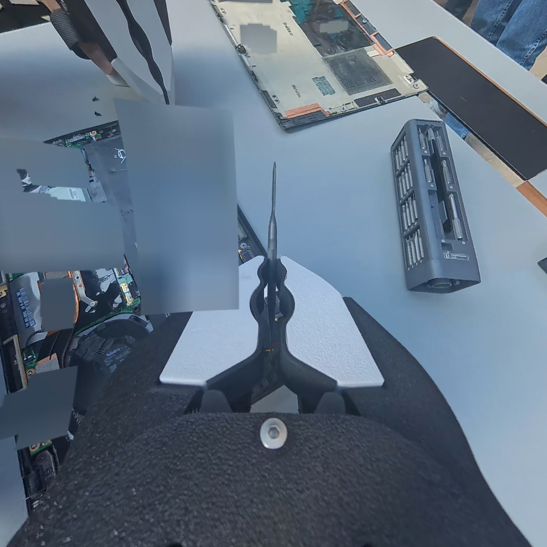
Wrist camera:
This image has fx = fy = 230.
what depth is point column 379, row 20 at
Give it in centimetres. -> 35.4
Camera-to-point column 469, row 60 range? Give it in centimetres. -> 32.8
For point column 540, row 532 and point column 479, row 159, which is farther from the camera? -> point column 479, row 159
